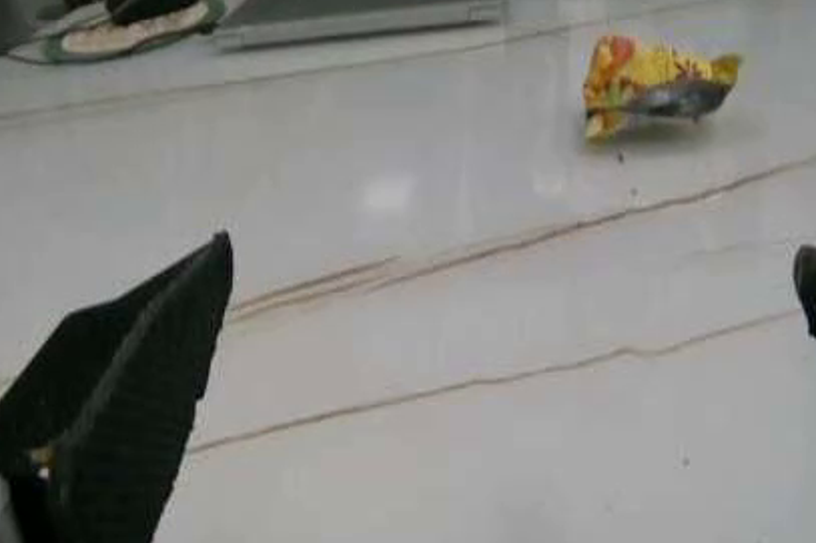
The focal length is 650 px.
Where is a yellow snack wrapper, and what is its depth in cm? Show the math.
Pixel: (634, 83)
Edge pixels: (584, 88), (730, 88)
Size in pixels = 730 - 584 = 146 px
True size ≈ 9.6 cm
Depth = focal length * true size / size in pixels = 650 * 9.6 / 146 = 42.7 cm
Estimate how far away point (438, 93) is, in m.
0.541
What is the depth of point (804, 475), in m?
0.233
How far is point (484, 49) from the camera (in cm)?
60.7
